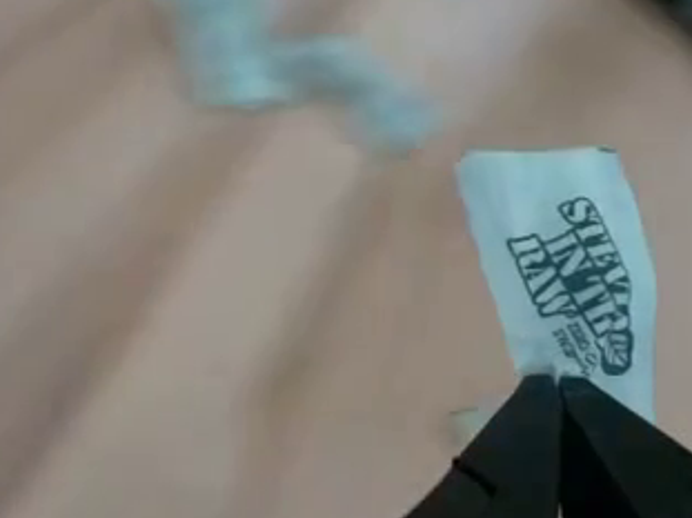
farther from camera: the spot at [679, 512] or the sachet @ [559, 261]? The sachet @ [559, 261] sits farther back.
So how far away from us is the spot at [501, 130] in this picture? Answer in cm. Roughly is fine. Maybe 35 centimeters.
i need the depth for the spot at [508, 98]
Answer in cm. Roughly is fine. About 37 centimeters.
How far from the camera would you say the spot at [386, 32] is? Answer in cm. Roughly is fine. 34 centimeters from the camera.
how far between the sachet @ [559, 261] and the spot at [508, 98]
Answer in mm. Just about 263 millimeters.
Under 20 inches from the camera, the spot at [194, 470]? Yes
